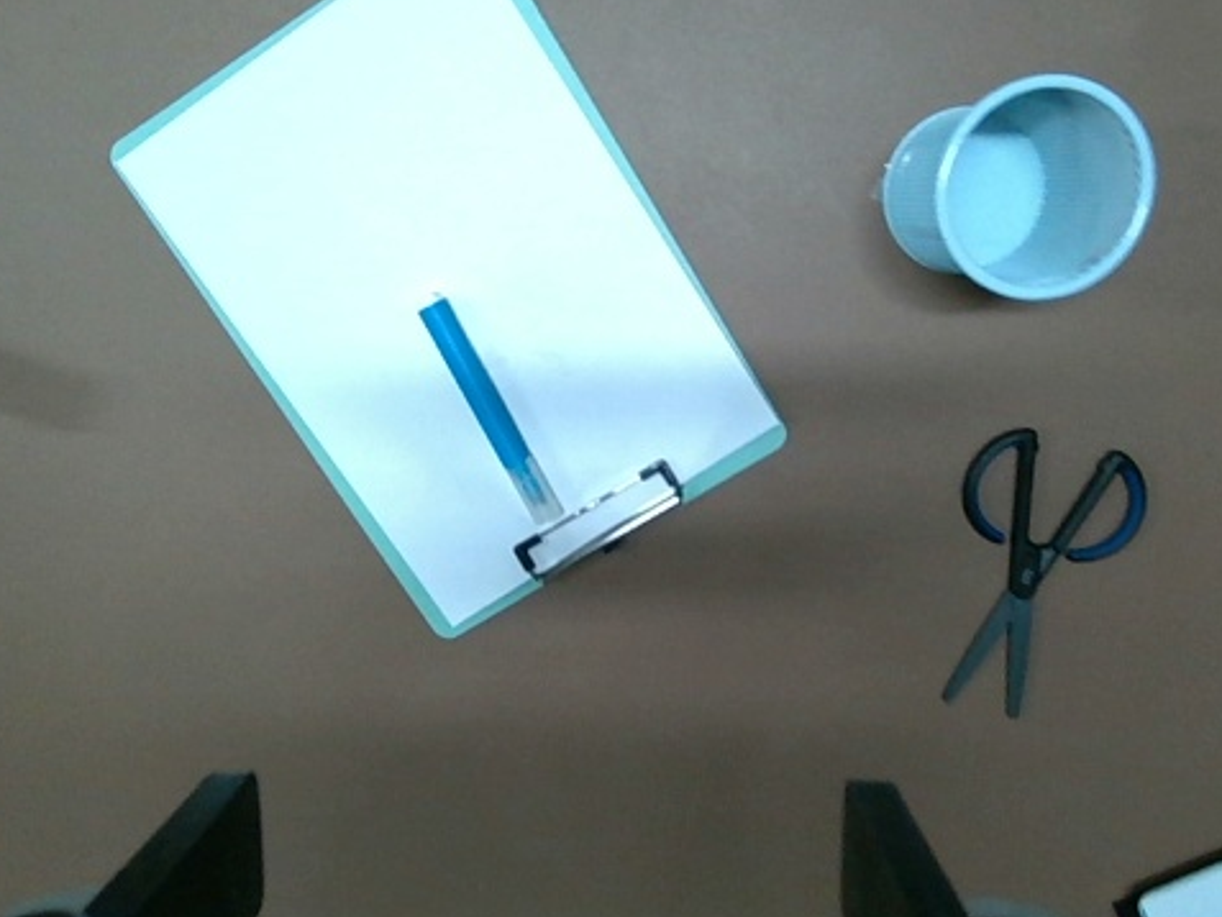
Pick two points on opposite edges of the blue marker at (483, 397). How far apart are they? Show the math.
Real size ~ 12.9 cm
Opposite edges: (432, 305), (551, 520)
Apparent size = sqrt((551 - 432)**2 + (520 - 305)**2) = 246 px
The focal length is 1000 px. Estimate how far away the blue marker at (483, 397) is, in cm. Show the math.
Distance = focal length * real size / apparent size = 1000 * 12.9 / 246 = 52.4 cm
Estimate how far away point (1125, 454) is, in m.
0.52
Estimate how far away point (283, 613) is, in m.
0.55
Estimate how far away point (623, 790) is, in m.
0.57
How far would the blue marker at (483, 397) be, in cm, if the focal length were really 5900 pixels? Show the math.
Distance = focal length * real size / apparent size = 5900 * 12.9 / 246 = 309.4 cm
